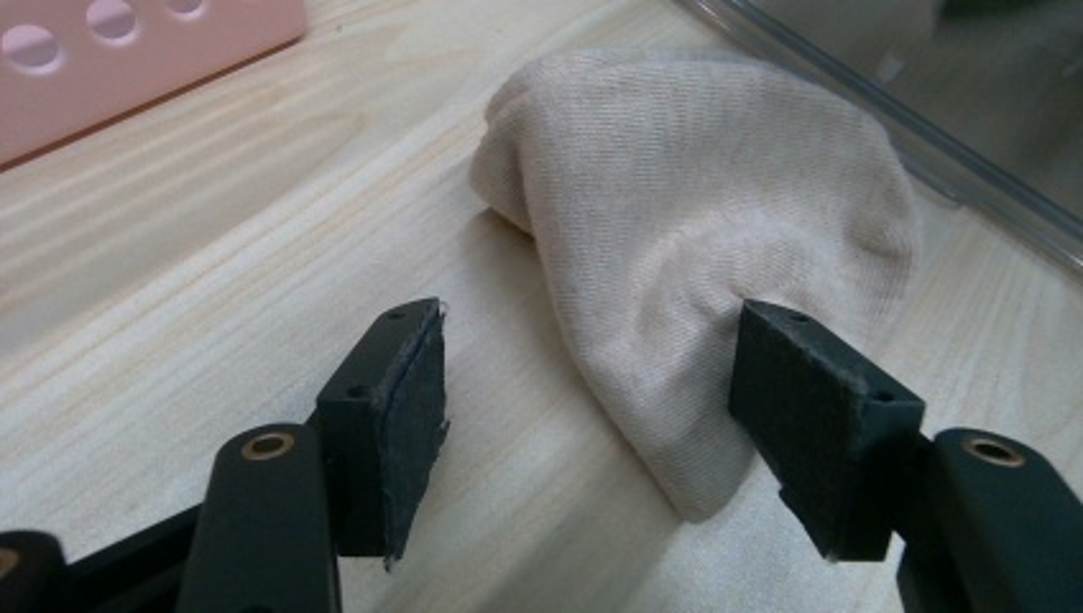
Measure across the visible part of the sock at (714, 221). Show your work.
Physical span ≈ 6.8 cm
Edges: (563, 331), (865, 113)
Span in pixels = sqrt((865 - 563)^2 + (331 - 113)^2) = 372 px
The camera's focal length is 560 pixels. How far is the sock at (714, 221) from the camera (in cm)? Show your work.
Distance from the camera = focal length * physical span / span in pixels = 560 * 6.8 / 372 = 10.2 cm
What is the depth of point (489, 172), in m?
0.114
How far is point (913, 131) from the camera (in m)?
0.169
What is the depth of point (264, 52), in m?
0.145
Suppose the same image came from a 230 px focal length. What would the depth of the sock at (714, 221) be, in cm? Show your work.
Distance from the camera = focal length * physical span / span in pixels = 230 * 6.8 / 372 = 4.2 cm
